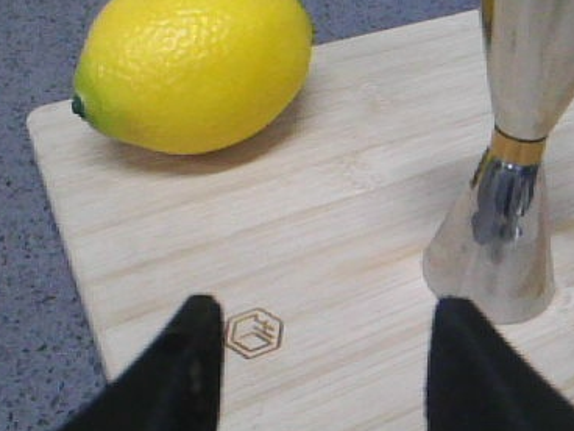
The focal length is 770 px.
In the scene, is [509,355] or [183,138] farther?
[183,138]

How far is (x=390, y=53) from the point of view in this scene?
34.3cm

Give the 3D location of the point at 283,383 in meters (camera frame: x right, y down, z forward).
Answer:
(-0.001, 0.045, 0.215)

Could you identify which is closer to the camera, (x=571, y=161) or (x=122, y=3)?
(x=122, y=3)

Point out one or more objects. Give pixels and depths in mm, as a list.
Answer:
- lemon (197, 55): 245 mm
- jigger (542, 85): 182 mm

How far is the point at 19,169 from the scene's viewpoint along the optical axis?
0.311m

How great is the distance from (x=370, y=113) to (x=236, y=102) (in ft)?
0.239

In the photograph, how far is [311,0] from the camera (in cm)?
41.8

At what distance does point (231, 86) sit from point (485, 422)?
180 millimetres

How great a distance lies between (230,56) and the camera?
0.815ft

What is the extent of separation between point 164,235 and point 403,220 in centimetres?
8.0

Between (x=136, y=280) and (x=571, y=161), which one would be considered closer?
(x=136, y=280)

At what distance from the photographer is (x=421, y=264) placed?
24.6 centimetres

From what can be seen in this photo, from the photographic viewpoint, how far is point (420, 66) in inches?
13.23

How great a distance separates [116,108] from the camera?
253 mm

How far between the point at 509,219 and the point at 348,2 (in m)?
0.237

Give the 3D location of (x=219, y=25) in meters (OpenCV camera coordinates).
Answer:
(-0.022, -0.062, 0.247)

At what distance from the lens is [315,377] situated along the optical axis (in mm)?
216
